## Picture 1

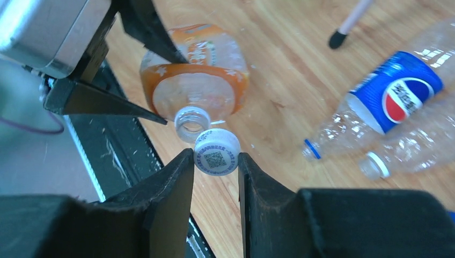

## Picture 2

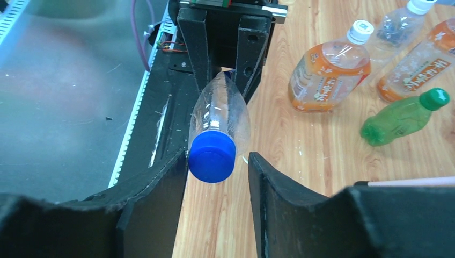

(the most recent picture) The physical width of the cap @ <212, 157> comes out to 3 cm.
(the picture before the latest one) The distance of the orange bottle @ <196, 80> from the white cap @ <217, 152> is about 10 cm.
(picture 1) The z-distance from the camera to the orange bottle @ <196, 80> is 21 cm.
